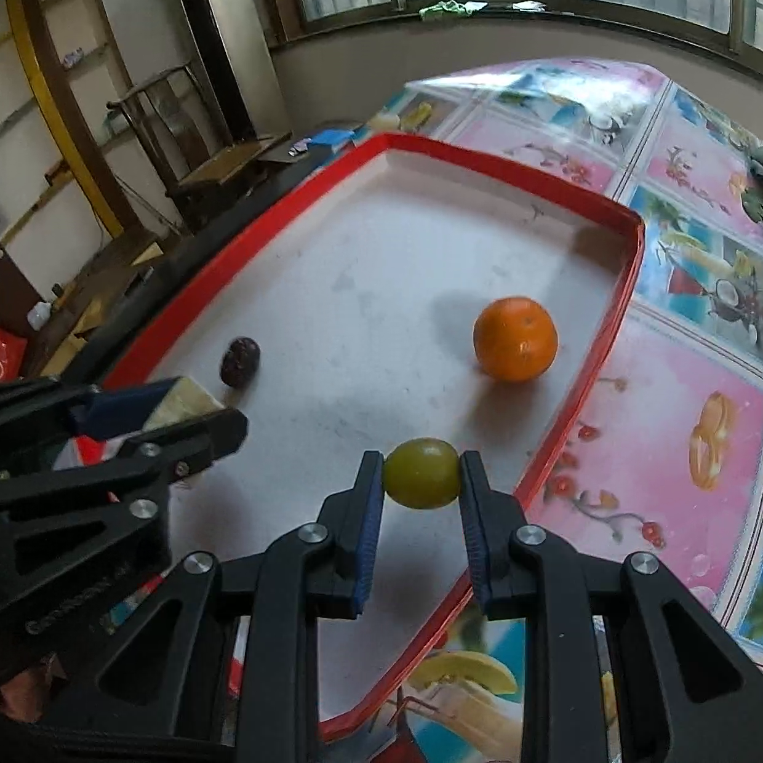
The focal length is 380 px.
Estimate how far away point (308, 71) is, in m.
1.260
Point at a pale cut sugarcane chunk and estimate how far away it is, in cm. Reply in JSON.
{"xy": [183, 400], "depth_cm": 12.5}
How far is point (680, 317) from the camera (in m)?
0.169
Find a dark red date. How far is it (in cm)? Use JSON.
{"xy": [239, 362], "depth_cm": 16.1}
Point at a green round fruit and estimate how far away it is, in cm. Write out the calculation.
Pixel: (423, 474)
Edge pixels: (421, 438), (421, 509)
Size in pixels = 509 − 438 = 71 px
Physical size ≈ 2.1 cm
Distance = focal length × physical size ÷ size in pixels = 380 × 2.1 ÷ 71 = 11.2 cm
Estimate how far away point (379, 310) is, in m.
0.187
